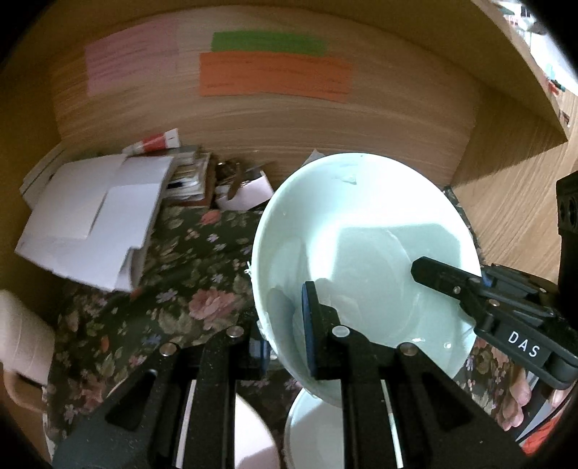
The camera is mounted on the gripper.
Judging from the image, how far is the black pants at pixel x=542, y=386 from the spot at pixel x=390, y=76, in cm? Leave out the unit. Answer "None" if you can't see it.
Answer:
None
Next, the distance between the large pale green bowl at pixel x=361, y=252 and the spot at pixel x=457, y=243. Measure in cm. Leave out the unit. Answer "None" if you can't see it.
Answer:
7
